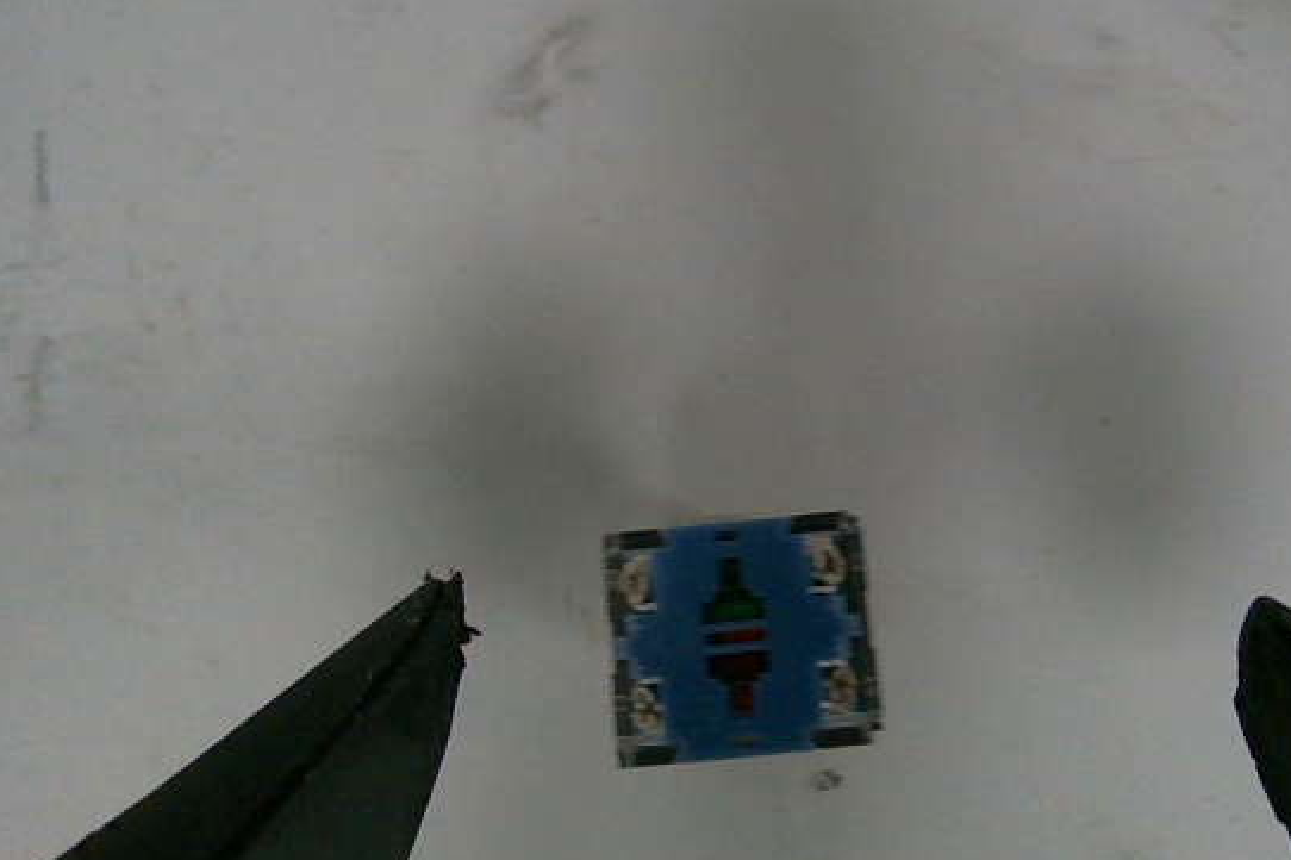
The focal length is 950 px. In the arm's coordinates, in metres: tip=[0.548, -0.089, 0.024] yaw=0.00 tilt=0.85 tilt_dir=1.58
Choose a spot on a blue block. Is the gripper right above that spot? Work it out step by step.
Blue block: at (739, 618)
Spot straight below the gripper: (819, 609)
Error right in the image ≈ -0.010 m
Error up in the image ≈ -0.001 m
Image right, in the arm's axes = (cos(yaw), sin(yaw)) = (cos(0.00), sin(0.00)) = (1.000, 0.000)
Image up, in the arm's axes = (-sin(yaw), cos(yaw)) = (0.000, 1.000)
Move = error right × image right + error up × image up = -0.010 × (1.000, 0.000) + (-0.001) × (0.000, 1.000) = (-0.010, -0.001) m
Goal = tip + move = (0.548, -0.089) + (-0.010, -0.001) = (0.538, -0.090) m
Distance to move = √((-0.010)² + (-0.001)²) = 0.010 m
Lined up (within 0.02 m)? 0.010 < 0.02, so yes
